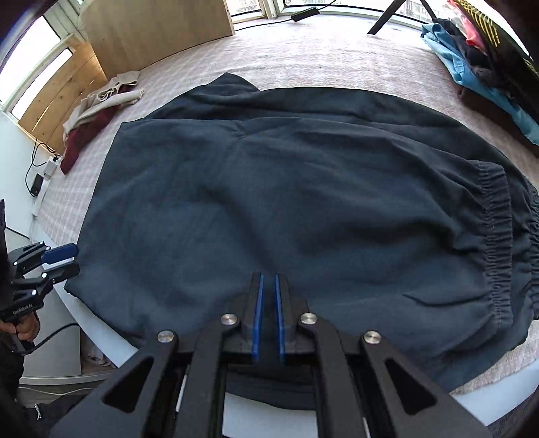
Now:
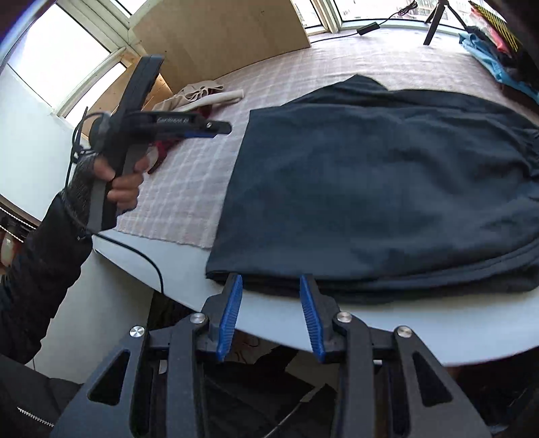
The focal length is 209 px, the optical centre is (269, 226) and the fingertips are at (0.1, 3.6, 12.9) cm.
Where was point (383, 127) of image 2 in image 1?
[206, 150]
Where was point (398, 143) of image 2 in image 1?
[207, 177]
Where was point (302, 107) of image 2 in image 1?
[148, 124]
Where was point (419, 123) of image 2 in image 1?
[259, 143]
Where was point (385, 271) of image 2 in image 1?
[144, 334]
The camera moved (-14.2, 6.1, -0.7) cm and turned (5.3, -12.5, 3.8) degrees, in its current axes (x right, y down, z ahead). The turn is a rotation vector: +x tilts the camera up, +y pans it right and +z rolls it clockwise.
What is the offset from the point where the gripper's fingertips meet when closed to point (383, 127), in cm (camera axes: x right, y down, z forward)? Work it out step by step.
In image 1: (206, 150)
Lens distortion: too large to triangulate
Depth ~ 18.1 cm
Right of the camera ~ 12.2 cm
Down from the camera ~ -10.6 cm
From the fingertips = (right, down, depth) - fingertips = (12.2, -10.6, 18.1) - (0.1, 3.6, 12.9) = (12.1, -14.2, 5.2) cm
If I closed now, would that point be between the fingertips? no
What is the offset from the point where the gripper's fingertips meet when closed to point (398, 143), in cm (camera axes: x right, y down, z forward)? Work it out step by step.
In image 1: (207, 177)
Lens distortion: too large to triangulate
Depth ~ 16.9 cm
Right of the camera ~ 12.9 cm
Down from the camera ~ -8.3 cm
From the fingertips = (right, down, depth) - fingertips = (12.9, -8.3, 16.9) - (0.1, 3.6, 12.9) = (12.8, -11.9, 4.0) cm
If I closed now, would that point be between the fingertips? no
